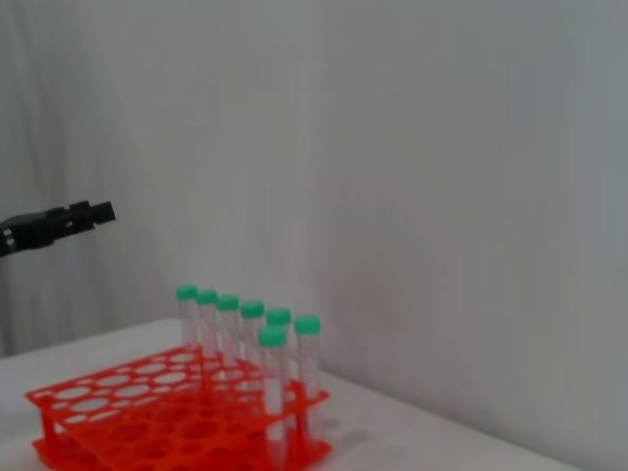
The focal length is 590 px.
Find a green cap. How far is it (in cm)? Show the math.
Position in the image: (271, 338)
Edges: (258, 336), (286, 336)
Size in pixels = 286 - 258 = 28 px
Physical size ~ 2.1 cm
Depth = focal length * physical size / size in pixels = 590 * 2.1 / 28 = 44.2 cm
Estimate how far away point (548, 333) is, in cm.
50.5
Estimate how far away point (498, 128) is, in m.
0.518
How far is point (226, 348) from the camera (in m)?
0.577
